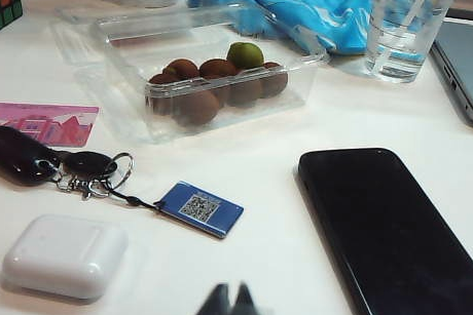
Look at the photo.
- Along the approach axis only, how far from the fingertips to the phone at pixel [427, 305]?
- ~10.9 cm.
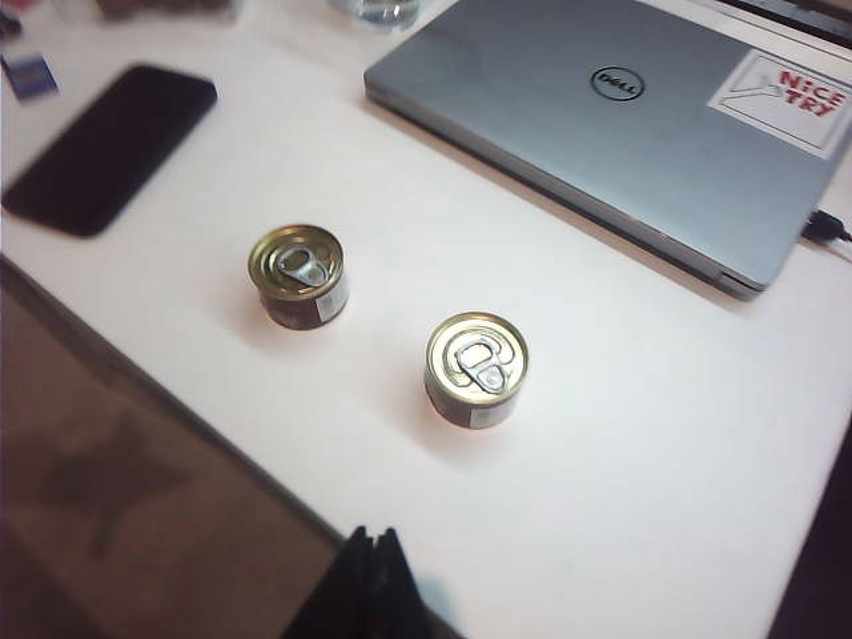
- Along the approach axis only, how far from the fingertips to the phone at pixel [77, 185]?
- ~33.3 cm.
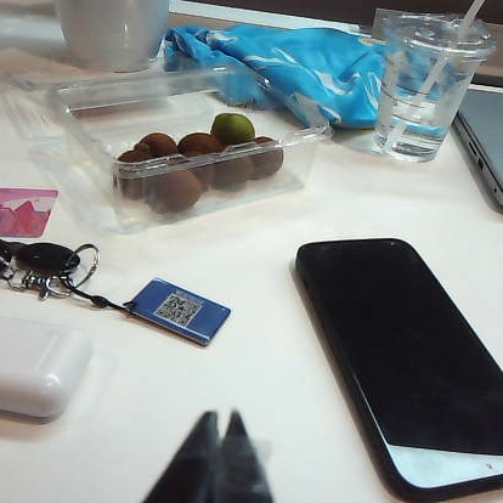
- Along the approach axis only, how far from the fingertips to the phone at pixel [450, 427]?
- ~11.0 cm.
